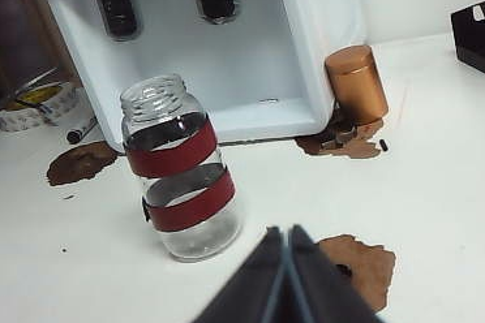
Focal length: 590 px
Grasp planning: width of the bottle at (170, 140)? Report lengths in inches. Format: JSON
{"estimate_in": 2.3}
How long is the bottle at (170, 140) in reality? Report lengths in inches. Format: JSON
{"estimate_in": 5.2}
